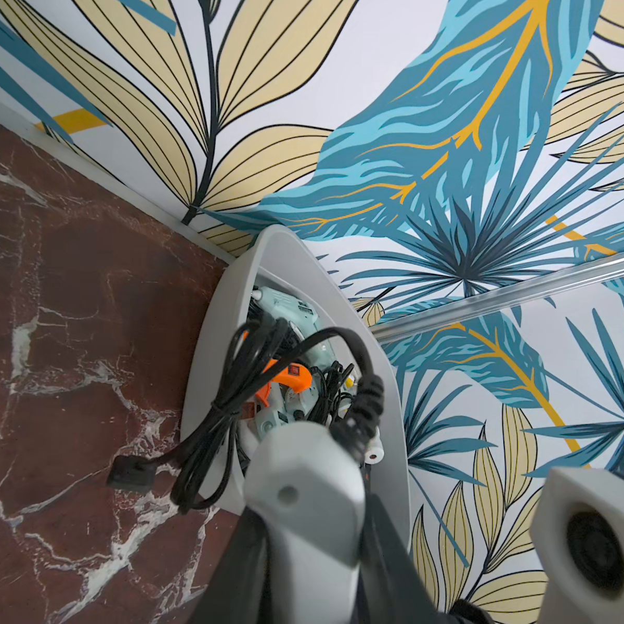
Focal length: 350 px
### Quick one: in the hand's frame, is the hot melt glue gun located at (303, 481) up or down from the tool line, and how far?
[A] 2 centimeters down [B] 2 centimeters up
[B] 2 centimeters up

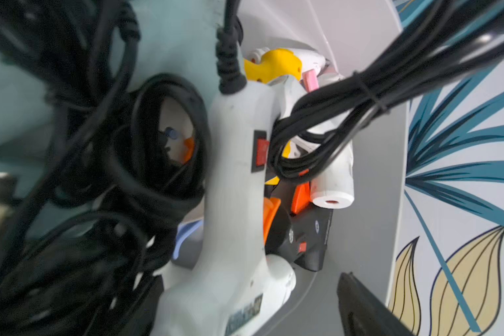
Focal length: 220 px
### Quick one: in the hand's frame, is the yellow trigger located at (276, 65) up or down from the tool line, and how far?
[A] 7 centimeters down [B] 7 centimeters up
[B] 7 centimeters up

